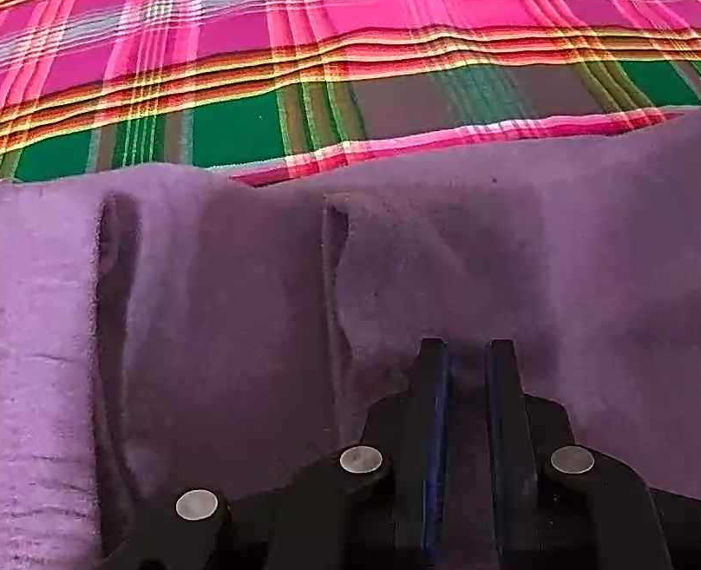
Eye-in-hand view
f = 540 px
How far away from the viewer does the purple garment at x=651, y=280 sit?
5.1 inches
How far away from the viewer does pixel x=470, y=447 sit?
4.5 inches
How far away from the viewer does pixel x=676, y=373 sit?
4.7 inches
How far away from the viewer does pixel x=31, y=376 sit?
4.2 inches
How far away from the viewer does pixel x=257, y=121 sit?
7.6 inches
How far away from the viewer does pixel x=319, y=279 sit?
5.4 inches
